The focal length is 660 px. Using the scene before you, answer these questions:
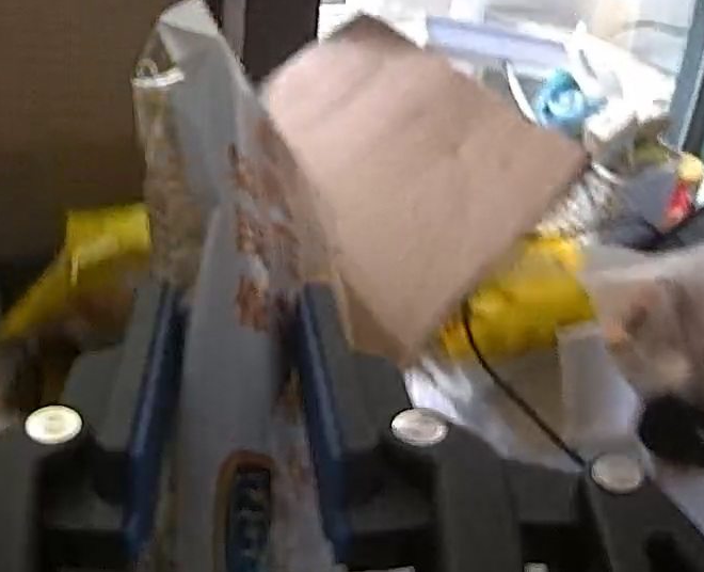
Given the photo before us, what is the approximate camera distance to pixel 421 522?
3.14 inches

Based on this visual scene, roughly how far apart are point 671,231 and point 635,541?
18.60 inches

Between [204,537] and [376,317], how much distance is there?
176mm

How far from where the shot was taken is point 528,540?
0.267ft

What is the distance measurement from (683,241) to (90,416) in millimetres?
491

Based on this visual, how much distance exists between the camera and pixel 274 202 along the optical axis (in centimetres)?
12.8

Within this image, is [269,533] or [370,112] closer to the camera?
[269,533]

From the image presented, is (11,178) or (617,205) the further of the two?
(617,205)

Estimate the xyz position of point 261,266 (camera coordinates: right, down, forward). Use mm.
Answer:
(-16, -4, 120)

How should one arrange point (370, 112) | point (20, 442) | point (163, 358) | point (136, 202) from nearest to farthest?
point (20, 442), point (163, 358), point (370, 112), point (136, 202)

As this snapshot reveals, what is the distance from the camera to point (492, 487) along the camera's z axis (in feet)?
0.257

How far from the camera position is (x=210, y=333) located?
0.110 metres

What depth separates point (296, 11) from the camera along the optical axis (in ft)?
1.423

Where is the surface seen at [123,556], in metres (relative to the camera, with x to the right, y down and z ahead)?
(-0.027, 0.035, 0.075)

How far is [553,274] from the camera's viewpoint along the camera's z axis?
0.423m

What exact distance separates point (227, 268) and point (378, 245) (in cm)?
18.4

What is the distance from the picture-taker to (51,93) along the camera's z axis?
35.3cm

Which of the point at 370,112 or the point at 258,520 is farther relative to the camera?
the point at 370,112

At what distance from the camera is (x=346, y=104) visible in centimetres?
35.2

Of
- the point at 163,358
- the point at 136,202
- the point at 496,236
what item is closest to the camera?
the point at 163,358

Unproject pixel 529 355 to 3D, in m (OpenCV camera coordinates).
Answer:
(0.117, 0.049, 0.421)

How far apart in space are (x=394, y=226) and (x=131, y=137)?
0.188m

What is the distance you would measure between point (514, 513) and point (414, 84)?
29.5 cm
